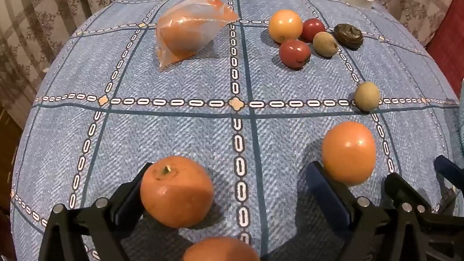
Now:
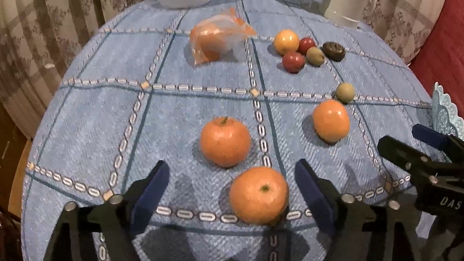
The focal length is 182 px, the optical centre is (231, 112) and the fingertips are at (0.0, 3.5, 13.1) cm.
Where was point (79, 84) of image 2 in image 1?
[46, 102]
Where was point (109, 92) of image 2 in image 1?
[67, 112]
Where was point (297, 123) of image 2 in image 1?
[295, 151]
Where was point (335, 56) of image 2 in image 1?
[351, 43]
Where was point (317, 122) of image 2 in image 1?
[326, 156]
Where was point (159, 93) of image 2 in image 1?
[115, 111]
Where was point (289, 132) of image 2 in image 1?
[282, 167]
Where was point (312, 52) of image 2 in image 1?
[321, 38]
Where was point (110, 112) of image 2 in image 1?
[65, 138]
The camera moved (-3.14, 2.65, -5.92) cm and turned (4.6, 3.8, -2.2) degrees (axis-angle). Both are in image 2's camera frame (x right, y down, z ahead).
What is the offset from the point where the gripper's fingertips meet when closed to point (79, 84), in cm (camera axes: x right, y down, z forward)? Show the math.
Same point in image 1: (46, 102)
Lens distortion: too large to triangulate
Depth ≈ 17.6 cm
Right of the camera ≈ -20.3 cm
Down from the camera ≈ -3.6 cm
Offset = (right, down, depth) - fingertips = (-20.3, -3.6, 17.6) - (0.0, 3.5, 13.1) = (-20.3, -7.1, 4.5) cm
Between the fingers? no
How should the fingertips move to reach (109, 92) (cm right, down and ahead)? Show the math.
Same point in image 1: (67, 112)
Lens distortion: too large to triangulate
Depth ≈ 17.6 cm
Right of the camera ≈ -14.3 cm
Down from the camera ≈ -2.3 cm
Offset = (right, down, depth) - fingertips = (-14.3, -2.3, 17.6) - (0.0, 3.5, 13.1) = (-14.3, -5.8, 4.5) cm
Between the fingers? no
